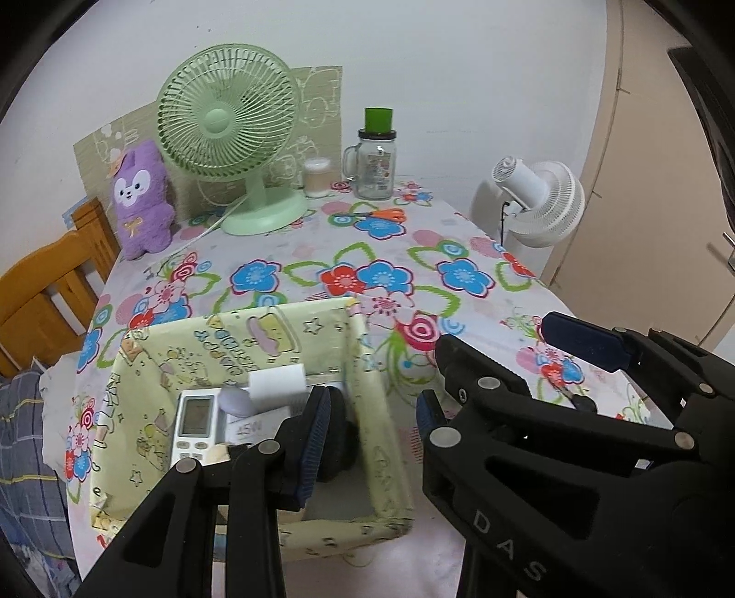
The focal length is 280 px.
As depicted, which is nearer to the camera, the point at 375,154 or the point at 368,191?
the point at 375,154

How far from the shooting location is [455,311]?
326 millimetres

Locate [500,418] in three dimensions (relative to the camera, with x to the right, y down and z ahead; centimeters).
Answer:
(3.3, 2.5, 6.4)

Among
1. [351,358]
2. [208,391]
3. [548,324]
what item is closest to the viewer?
[548,324]

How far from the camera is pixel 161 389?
0.19 meters

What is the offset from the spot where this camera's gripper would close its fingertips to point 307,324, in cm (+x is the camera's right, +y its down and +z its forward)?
(-4.5, -3.3, 6.9)

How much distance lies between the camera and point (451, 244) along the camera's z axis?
42.9 centimetres

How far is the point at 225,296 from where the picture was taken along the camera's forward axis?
0.33 metres

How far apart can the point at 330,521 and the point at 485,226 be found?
1.01m

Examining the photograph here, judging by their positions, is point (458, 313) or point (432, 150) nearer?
point (458, 313)

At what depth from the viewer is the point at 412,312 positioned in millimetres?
317

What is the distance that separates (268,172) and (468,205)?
61.2 cm

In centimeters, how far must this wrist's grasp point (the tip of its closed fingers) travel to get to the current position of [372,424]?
2.5

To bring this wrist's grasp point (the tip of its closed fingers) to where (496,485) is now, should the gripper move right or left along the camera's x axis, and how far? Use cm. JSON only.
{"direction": "right", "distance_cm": 2.5}

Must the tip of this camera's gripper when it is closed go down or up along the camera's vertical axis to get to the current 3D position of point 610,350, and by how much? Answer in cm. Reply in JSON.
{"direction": "up", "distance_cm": 2.2}

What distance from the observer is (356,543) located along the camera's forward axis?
0.10m

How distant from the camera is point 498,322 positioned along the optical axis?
1.041 feet

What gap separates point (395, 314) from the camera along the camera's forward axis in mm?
320

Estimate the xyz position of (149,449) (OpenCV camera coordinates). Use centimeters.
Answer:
(-17.2, 9.9, 15.2)

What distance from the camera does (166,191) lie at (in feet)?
1.29

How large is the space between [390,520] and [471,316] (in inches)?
10.33

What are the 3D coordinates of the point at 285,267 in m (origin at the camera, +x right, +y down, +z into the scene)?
(-0.118, -0.074, 0.375)

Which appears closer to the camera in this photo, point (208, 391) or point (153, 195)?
point (208, 391)

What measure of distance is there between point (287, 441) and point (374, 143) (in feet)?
1.70

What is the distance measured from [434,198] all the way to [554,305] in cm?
34.0

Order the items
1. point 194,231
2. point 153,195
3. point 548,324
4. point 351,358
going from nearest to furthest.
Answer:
point 548,324 → point 351,358 → point 153,195 → point 194,231

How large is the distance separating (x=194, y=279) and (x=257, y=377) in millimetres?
255
